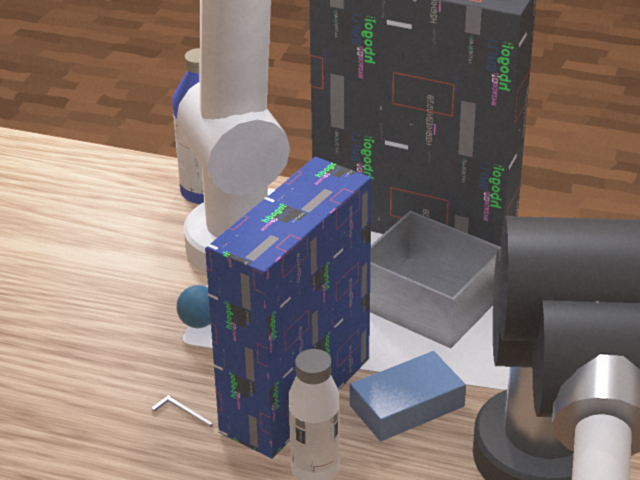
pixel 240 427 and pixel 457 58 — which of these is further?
pixel 457 58

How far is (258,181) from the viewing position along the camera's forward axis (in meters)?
1.462

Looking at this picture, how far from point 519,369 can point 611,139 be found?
1988mm

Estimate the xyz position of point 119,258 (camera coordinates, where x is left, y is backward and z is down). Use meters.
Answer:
(0.212, -1.554, 0.020)

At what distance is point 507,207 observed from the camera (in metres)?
1.505

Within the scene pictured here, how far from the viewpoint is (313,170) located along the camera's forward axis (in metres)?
1.300

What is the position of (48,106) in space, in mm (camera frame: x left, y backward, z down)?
(605, -3268, -297)

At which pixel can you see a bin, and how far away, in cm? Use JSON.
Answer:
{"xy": [436, 268], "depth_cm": 152.6}

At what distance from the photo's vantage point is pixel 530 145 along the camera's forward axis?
10.237 feet

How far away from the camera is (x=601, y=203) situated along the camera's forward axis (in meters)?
2.949

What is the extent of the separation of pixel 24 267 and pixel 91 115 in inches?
68.10

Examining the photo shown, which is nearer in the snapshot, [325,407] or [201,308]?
[325,407]

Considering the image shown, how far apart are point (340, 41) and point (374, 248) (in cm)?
20.9

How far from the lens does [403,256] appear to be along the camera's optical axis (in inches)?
60.18

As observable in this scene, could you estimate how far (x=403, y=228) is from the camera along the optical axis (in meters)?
1.505

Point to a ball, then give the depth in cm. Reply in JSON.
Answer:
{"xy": [194, 306], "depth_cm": 143.2}

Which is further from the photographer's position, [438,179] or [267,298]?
[438,179]

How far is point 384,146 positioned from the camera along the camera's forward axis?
4.958 ft

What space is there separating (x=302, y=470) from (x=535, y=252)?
0.323 meters
